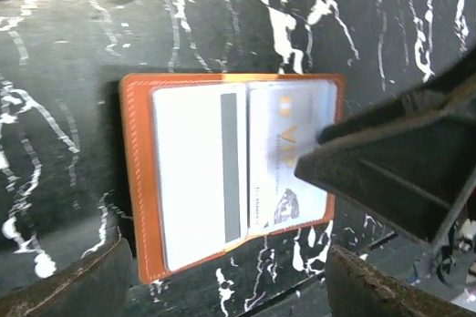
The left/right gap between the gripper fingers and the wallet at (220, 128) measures 0.4 centimeters left.
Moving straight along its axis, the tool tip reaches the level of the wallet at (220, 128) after 8.5 centimeters.
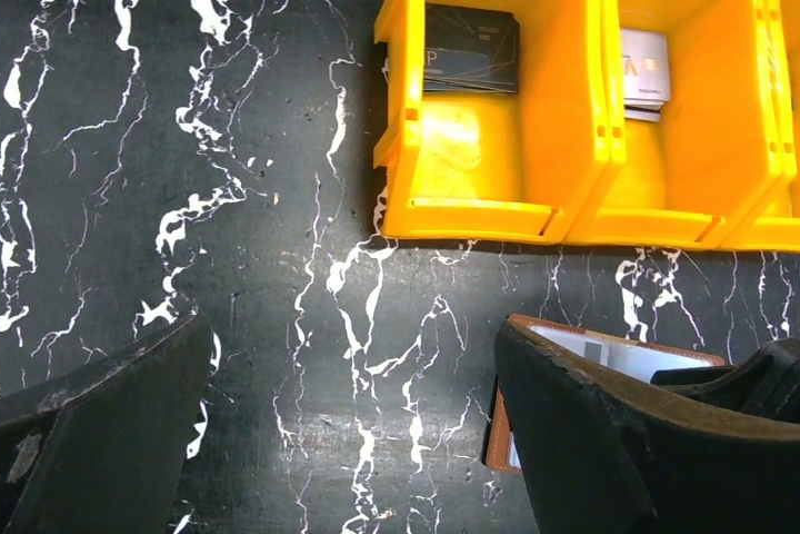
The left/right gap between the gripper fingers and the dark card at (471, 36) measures 8.2 centimeters right.
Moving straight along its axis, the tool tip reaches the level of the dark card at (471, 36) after 25.8 centimeters.
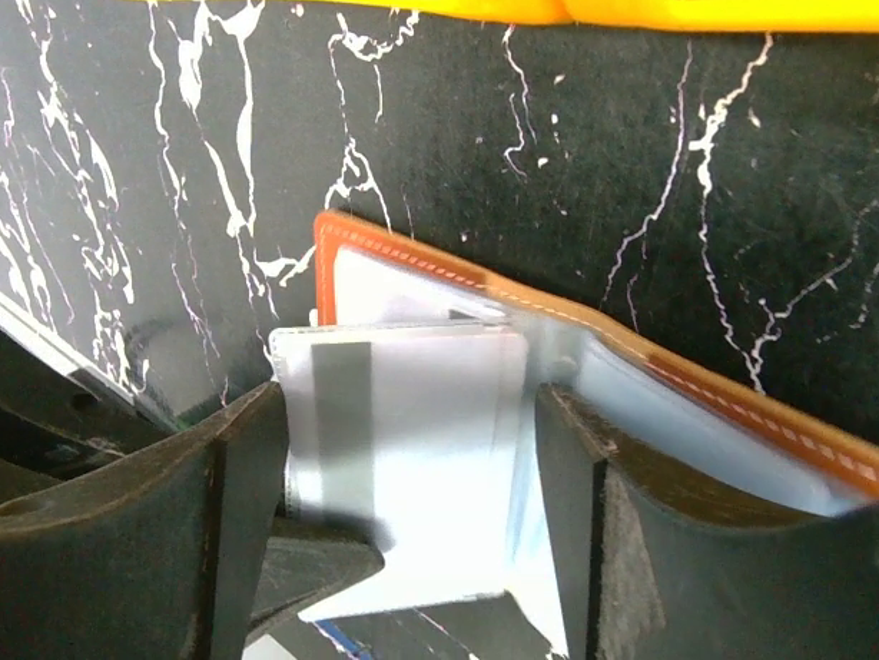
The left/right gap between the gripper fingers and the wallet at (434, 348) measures 0.6 centimeters right.
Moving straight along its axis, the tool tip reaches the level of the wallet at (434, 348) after 0.5 centimeters.
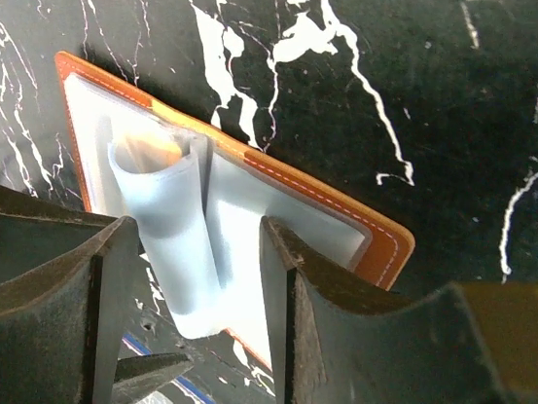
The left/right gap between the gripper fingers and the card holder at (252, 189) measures 2.0 centimeters right.
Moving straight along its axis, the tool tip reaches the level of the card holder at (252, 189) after 0.7 centimeters.
